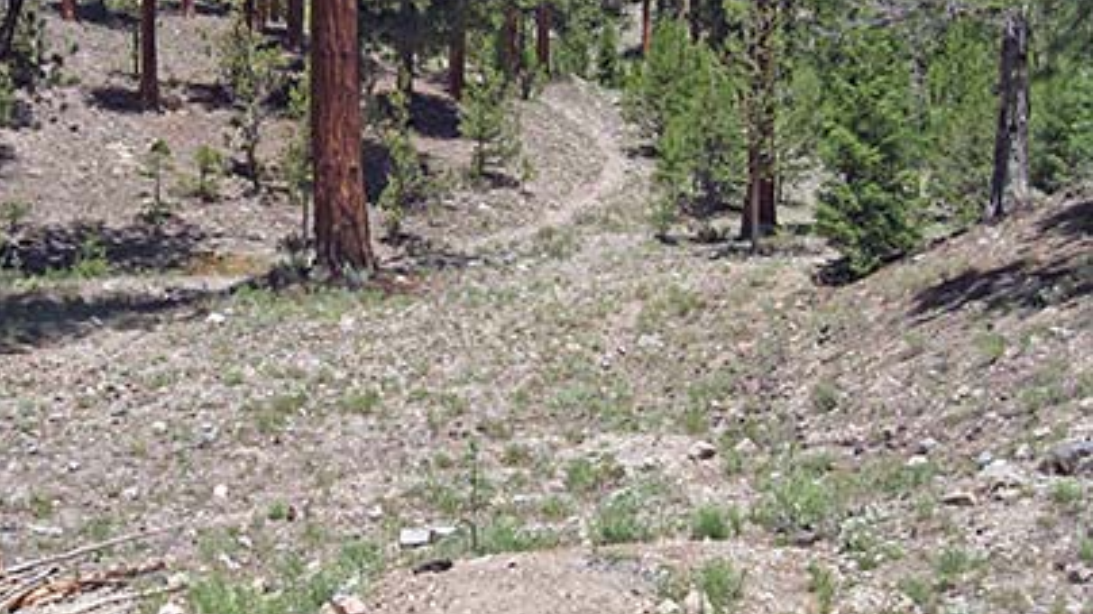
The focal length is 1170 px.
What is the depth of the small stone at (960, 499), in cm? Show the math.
Edges: (940, 498), (976, 498)
Physical span ≈ 17.1 cm
Span in pixels = 976 - 940 = 36 px
Distance from the camera = focal length * physical span / span in pixels = 1170 * 17.1 / 36 = 555.8 cm
